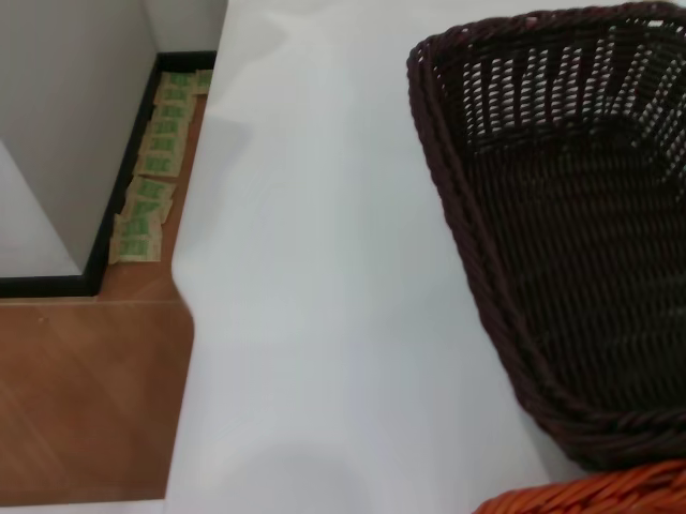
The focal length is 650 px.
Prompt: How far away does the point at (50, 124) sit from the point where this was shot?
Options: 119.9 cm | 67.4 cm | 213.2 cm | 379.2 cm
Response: 119.9 cm

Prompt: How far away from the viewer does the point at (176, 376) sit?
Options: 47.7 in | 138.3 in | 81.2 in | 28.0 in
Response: 47.7 in

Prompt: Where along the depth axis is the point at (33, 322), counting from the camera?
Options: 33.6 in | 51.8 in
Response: 51.8 in

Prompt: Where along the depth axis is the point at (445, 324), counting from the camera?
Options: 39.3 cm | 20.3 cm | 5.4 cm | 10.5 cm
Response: 39.3 cm

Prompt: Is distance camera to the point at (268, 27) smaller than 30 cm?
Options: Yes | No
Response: No

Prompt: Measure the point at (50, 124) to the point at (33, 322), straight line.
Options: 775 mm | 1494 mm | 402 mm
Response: 402 mm

